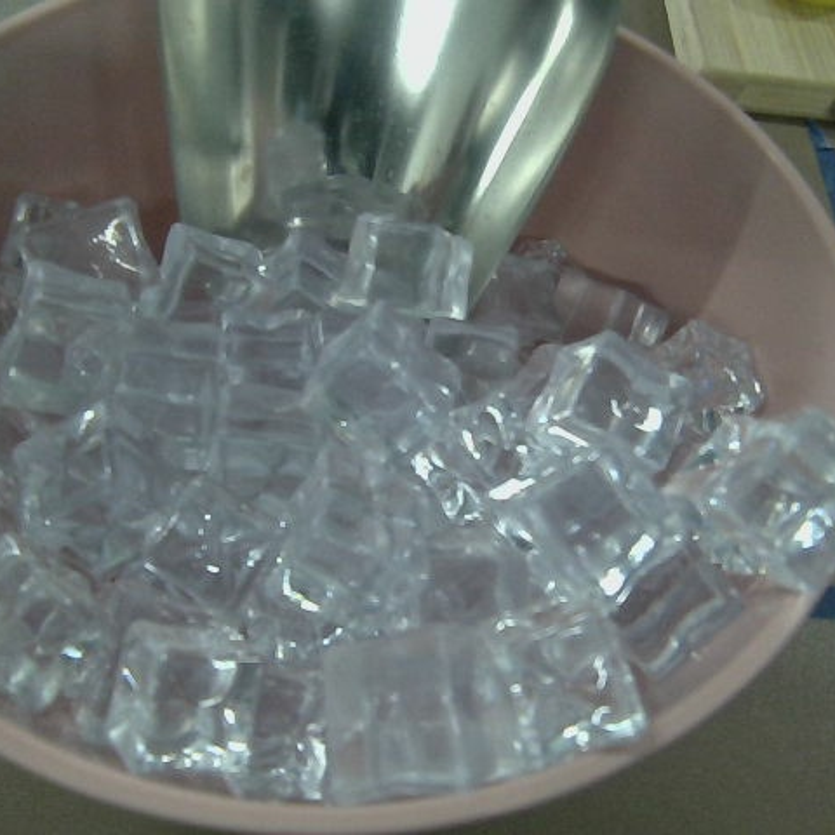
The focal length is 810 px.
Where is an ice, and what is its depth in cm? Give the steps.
Pixel: (428, 282)
Edge pixels: (349, 258), (468, 274)
Size in pixels = √((468 − 349)² + (274 − 258)²) = 120 px
Actual size ≈ 2.9 cm
Depth = focal length × actual size ÷ size in pixels = 810 × 2.9 ÷ 120 = 19.6 cm
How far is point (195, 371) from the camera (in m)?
0.172
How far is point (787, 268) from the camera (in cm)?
18.0
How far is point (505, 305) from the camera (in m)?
0.210
